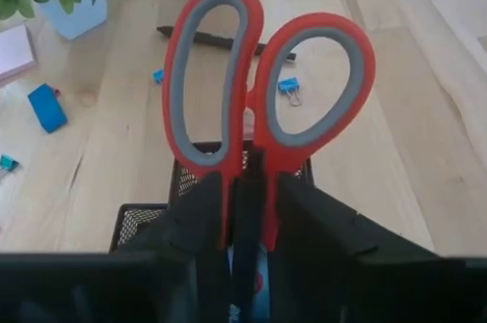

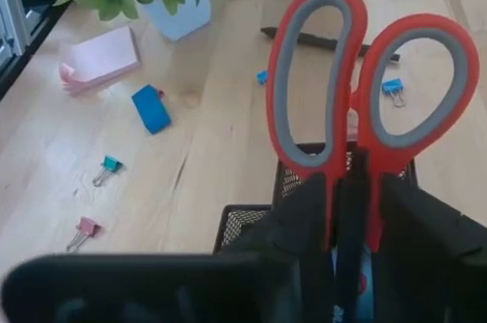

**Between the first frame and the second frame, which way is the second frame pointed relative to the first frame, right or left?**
left

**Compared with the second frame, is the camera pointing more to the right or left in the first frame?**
right

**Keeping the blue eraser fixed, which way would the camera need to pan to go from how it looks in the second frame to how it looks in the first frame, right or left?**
right

